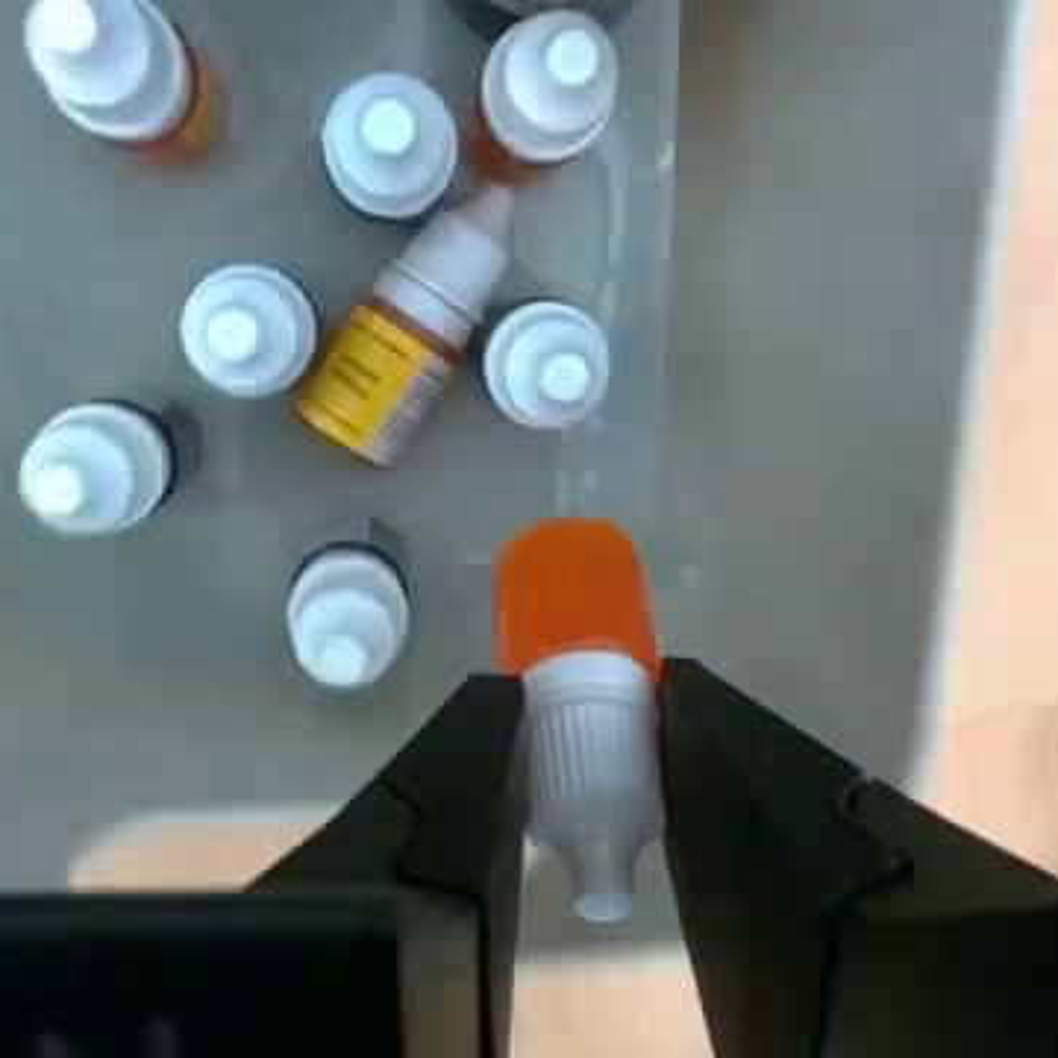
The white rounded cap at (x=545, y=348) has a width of 1.8 centimeters.
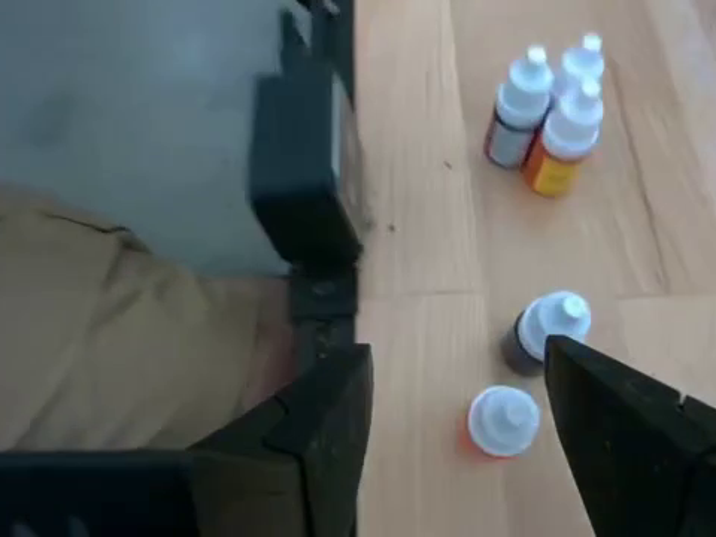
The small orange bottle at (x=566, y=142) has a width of 1.8 centimeters.
